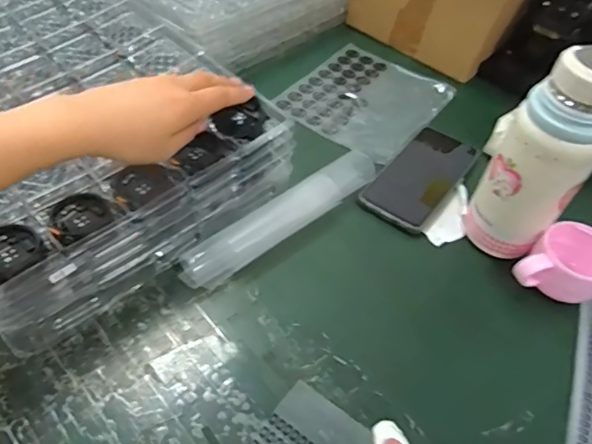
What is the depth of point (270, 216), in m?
0.486
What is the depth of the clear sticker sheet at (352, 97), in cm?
66.1
